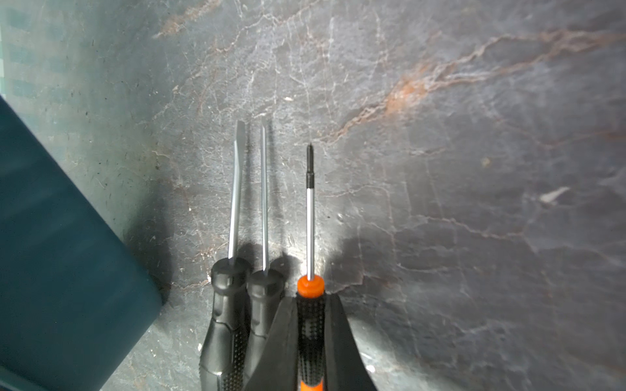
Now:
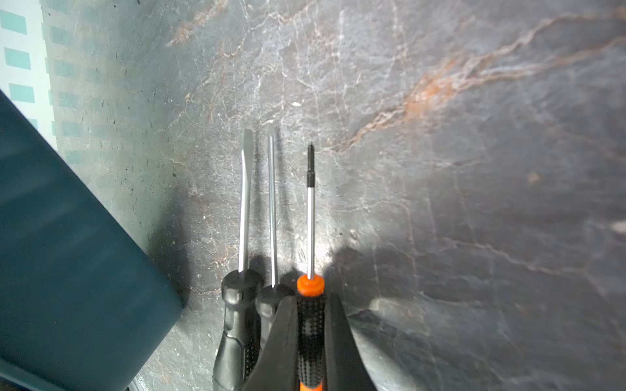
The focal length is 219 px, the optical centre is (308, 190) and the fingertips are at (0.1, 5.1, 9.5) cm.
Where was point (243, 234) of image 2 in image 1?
[234, 221]
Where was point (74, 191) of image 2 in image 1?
[54, 177]
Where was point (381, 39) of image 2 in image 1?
[366, 45]
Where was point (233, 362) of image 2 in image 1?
[222, 347]
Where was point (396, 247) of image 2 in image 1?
[378, 225]
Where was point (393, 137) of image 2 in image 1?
[376, 129]
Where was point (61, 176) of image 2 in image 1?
[39, 161]
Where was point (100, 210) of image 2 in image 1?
[80, 199]
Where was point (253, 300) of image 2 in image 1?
[243, 285]
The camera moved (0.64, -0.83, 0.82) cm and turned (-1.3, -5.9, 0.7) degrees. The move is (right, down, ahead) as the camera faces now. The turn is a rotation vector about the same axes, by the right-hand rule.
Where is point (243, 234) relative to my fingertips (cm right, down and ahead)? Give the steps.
Match in image 1: (234, 221)
Lens distortion: small
With the camera's turn undone = (234, 221) rotated by (1.3, 5.9, -0.7) degrees = (259, 216)
Shift in y = 216 - 234 = -18 px
Pixels from centre = 216 - 190 = 26 px
Depth = (focal length × move down - pixels from centre × move ahead) / shift = (219 × (-0.83) - 26 × 0.82) / (-18) = (-181.77 - 21.32) / (-18) = -203.09 / (-18) = 11.3 cm
Right of the camera ≈ -3.3 cm
Down from the camera ≈ 2.1 cm
From the fingertips = (right, down, depth) - fingertips = (-3.3, 2.1, 11.3) - (0.1, 5.1, 9.5) = (-3.4, -3.0, 1.8) cm
Between the fingers? no
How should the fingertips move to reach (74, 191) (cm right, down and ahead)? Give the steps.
Match in image 1: (54, 177)
Lens distortion: small
With the camera's turn undone = (54, 177) rotated by (1.3, 5.9, -0.7) degrees = (101, 176)
Shift in x = 101 - 74 = 27 px
Pixels from centre = 101 - 308 = -207 px
Depth = (focal length × move right - pixels from centre × move ahead) / shift = (219 × 0.64 - (-207) × 0.82) / 27 = (140.16 - (-169.74)) / 27 = 309.9 / 27 = 11.5 cm
Right of the camera = (x - centre x) × depth / focal length = (74 - 308) × 11.5 / 219 = -12.3 cm
Down from the camera = (y - centre y) × depth / focal length = (191 - 190) × 11.5 / 219 = 0.1 cm
From the fingertips = (right, down, depth) - fingertips = (-12.3, 0.1, 11.5) - (0.1, 5.1, 9.5) = (-12.4, -5.0, 2.0) cm
Between the fingers? no
